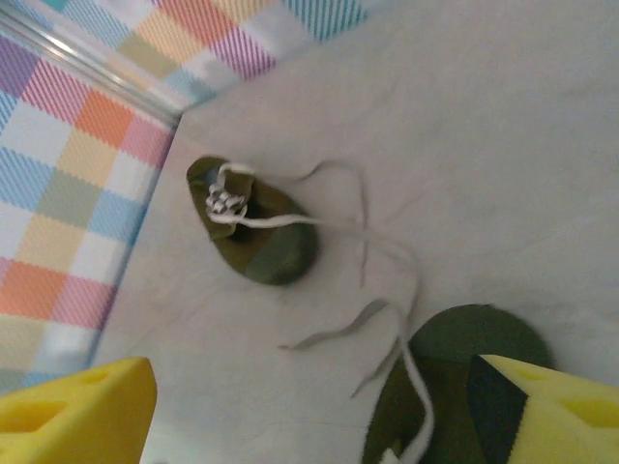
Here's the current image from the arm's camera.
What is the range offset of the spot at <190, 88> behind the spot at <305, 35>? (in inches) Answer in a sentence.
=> Compared with the spot at <305, 35>, the spot at <190, 88> is farther from the lens by 7.9in.
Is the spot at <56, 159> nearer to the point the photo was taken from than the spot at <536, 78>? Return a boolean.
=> False
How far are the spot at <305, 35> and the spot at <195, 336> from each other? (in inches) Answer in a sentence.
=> The estimated distance from the spot at <195, 336> to the spot at <305, 35> is 16.9in.
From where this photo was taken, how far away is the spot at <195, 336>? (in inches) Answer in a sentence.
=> Looking through the camera, the spot at <195, 336> is about 18.7in away.
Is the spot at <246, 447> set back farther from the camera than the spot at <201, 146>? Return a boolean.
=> False
